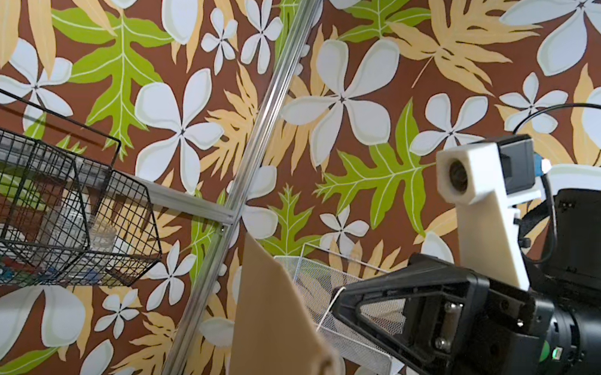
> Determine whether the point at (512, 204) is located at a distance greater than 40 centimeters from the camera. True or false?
False.
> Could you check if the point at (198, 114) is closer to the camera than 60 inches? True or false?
True.
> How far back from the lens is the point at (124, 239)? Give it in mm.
655 millimeters.
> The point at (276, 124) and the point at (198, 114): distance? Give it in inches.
8.8 inches.
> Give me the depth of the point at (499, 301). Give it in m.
0.238 meters.
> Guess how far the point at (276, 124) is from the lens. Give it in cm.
92.1 centimeters.
